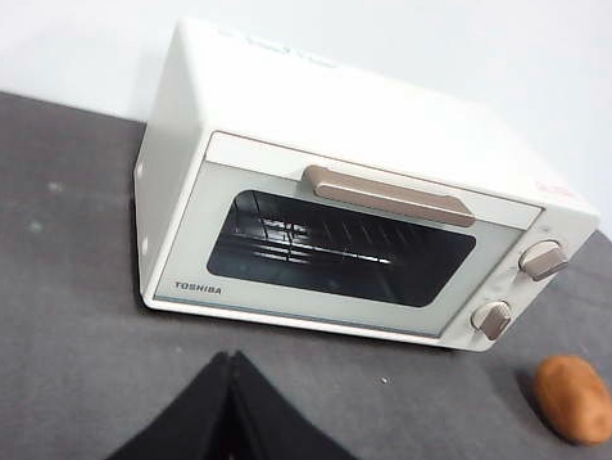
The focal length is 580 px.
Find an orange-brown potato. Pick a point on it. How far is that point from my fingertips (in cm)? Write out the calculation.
Where the fingertips would meet: at (233, 394), depth ≈ 12.3 cm
Orange-brown potato: at (574, 397), depth ≈ 56.2 cm
Forward = object depth - fingertip depth = 56.2 - 12.3 = 43.9 cm
Right of the fingertips ≈ 33.0 cm
Down from the fingertips ≈ 10.8 cm
Distance = sqrt(forward^2 + right^2 + down^2) = sqrt(43.9^2 + 33.0^2 + 10.8^2) = 56.0 cm
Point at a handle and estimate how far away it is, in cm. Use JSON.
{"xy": [331, 185], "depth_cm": 39.8}
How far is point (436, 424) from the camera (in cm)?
53.3
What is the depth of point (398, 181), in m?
0.43
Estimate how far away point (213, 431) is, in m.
0.10
